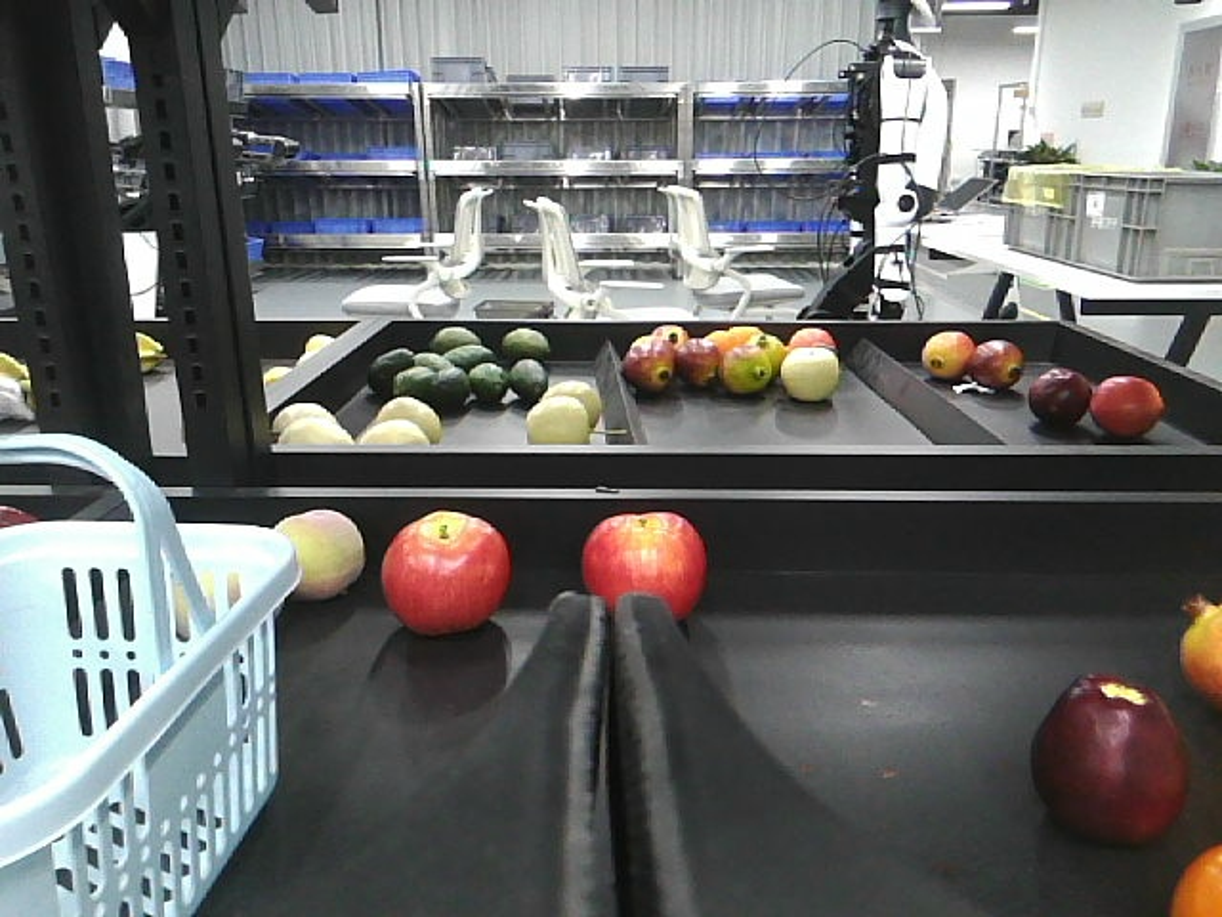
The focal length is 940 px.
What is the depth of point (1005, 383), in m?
1.434
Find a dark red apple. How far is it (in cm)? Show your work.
Pixel: (1112, 759)
Edge pixels: (1110, 677), (1110, 843)
Apparent span = 843 − 677 = 166 px
Actual span ≈ 8.6 cm
Depth = focal length × actual span / apparent span = 940 × 8.6 / 166 = 48.7 cm
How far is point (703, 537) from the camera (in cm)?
84.8
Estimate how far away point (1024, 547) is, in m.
0.844
